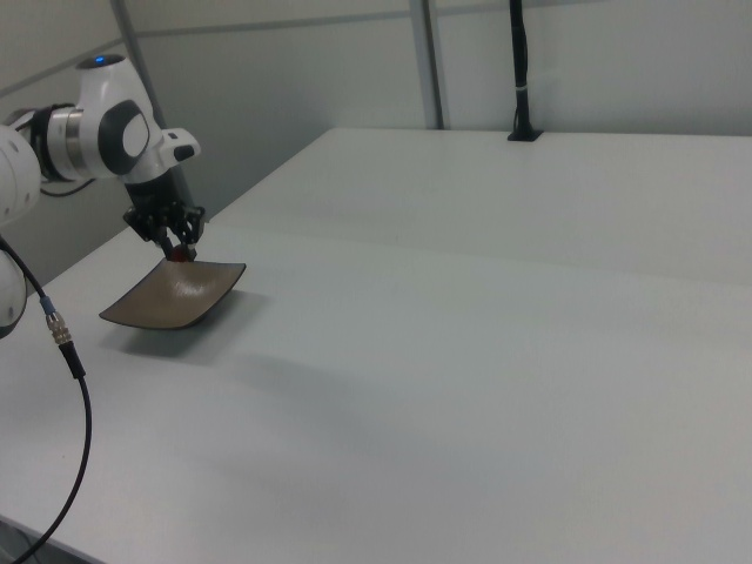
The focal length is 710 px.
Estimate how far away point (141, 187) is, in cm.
109.5
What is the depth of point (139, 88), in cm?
102.0
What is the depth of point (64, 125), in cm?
94.3
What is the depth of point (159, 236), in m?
1.193
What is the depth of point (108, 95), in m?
0.966
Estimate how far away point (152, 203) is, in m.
1.114
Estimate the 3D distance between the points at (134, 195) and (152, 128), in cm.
11.4
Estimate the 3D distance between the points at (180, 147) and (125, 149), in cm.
14.3
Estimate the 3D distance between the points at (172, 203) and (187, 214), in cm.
3.0
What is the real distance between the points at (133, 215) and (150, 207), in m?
0.082
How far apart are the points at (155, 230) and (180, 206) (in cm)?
6.6
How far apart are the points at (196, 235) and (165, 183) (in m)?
0.107
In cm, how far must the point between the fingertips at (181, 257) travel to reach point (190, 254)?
3.0
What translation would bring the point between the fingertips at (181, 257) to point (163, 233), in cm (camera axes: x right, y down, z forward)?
-2.4, -4.1, -2.0
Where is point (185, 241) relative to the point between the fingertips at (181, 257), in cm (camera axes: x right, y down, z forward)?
1.8, -2.6, -4.6
